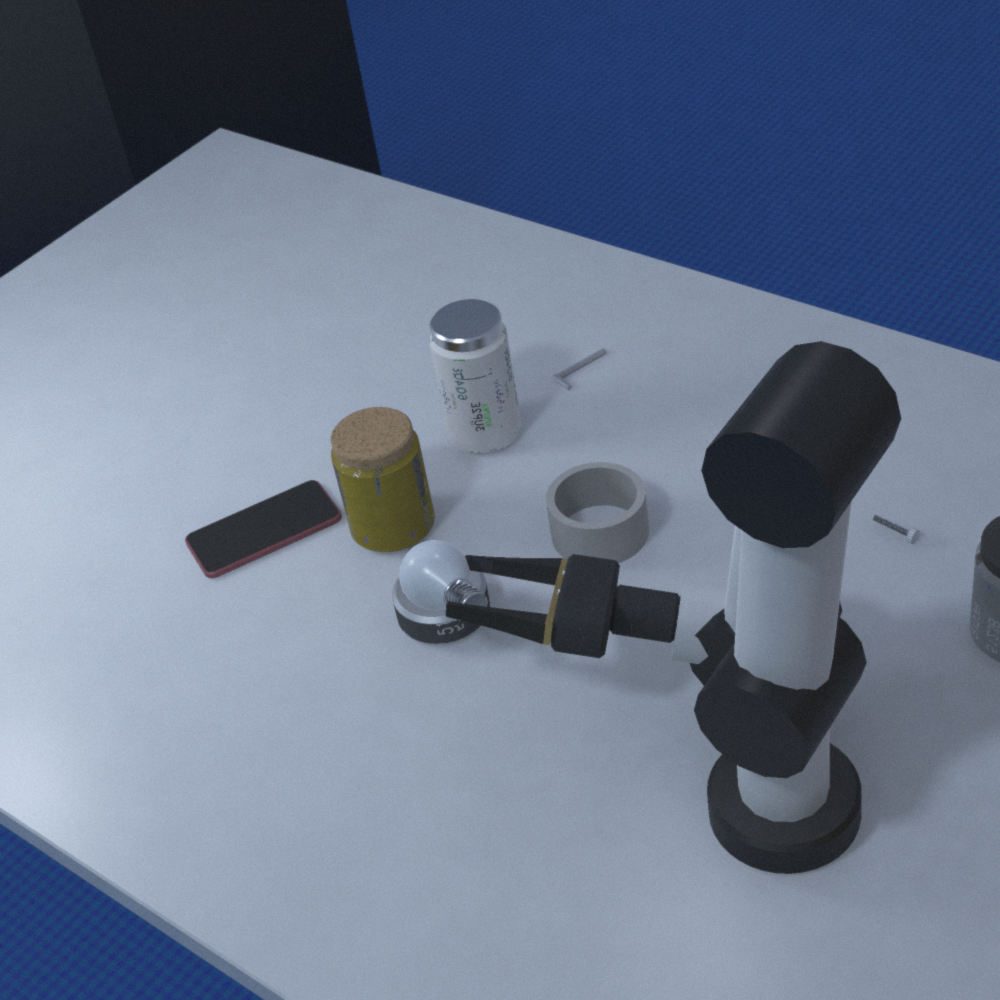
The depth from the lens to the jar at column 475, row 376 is 1.6 m.
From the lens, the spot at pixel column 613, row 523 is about 1.5 m away.
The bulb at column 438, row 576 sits 1.4 m from the camera.
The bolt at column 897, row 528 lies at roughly 1.5 m from the camera.
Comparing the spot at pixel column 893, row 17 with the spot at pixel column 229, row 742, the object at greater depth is the spot at pixel column 893, row 17.
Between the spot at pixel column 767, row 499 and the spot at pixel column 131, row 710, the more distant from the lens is the spot at pixel column 131, row 710.
